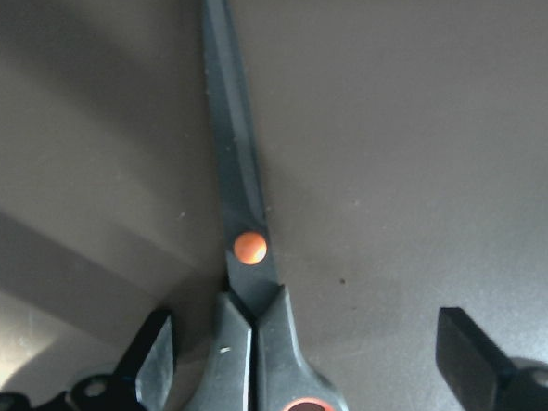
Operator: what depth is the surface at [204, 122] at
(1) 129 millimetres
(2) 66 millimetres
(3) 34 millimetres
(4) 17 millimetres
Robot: (1) 129 millimetres
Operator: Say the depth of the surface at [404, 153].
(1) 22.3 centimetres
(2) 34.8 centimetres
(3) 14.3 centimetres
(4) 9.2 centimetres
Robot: (3) 14.3 centimetres
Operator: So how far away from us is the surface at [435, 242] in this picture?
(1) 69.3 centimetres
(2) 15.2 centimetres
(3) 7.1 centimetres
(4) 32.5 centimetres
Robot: (2) 15.2 centimetres
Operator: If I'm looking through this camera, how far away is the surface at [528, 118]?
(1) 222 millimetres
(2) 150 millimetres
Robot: (2) 150 millimetres
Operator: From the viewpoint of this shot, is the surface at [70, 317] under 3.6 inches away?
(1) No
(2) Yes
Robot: (1) No
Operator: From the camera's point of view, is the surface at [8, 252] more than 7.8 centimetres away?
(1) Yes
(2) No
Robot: (1) Yes
